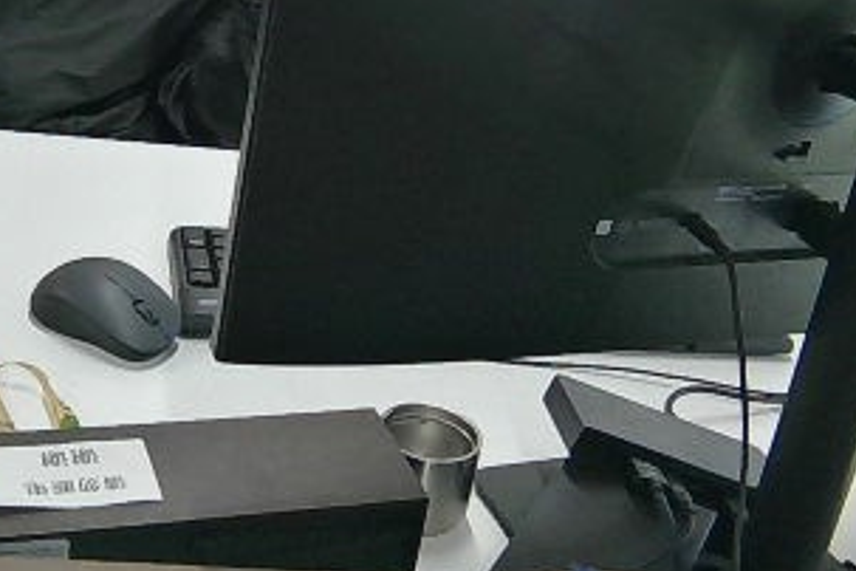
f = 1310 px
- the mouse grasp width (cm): 6.3
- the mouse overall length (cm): 9.7
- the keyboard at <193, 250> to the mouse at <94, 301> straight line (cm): 11.7
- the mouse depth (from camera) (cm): 84.4
